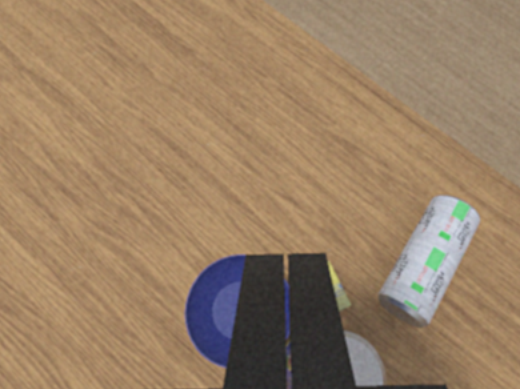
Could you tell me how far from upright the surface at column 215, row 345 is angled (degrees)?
43°
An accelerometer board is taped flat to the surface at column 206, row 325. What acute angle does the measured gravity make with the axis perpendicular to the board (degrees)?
43°
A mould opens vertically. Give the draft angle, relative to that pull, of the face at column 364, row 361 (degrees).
90°
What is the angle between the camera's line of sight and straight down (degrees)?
18°
